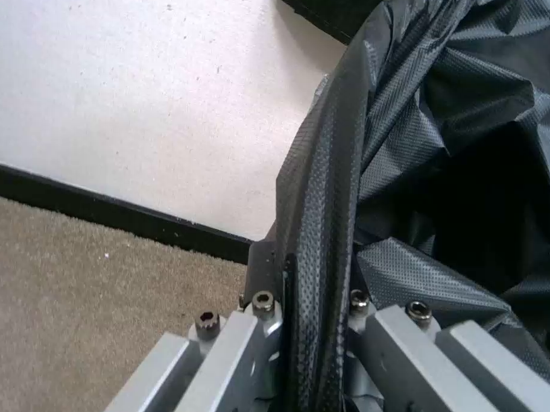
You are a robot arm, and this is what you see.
The z-distance from the camera to the spot at [169, 249] is fifty-eight centimetres.
The spot at [134, 71] appears at a camera distance of forty-one centimetres.
Relative to the camera, the spot at [90, 137] sits at a depth of forty-six centimetres.
Checking the spot at [29, 291] against the spot at [205, 257], the one with less depth is the spot at [29, 291].
